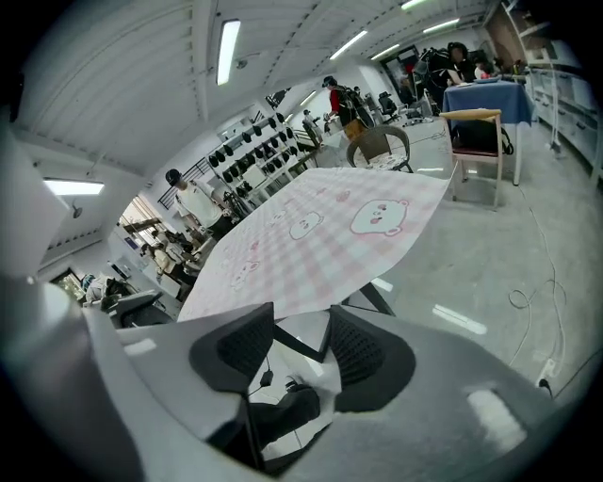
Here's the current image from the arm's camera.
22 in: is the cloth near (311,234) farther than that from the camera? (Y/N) N
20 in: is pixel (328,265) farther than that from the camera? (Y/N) N
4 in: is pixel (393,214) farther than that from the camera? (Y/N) Y
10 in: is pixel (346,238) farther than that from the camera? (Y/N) N
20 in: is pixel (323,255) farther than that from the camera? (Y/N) N
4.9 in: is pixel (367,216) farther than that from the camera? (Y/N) Y
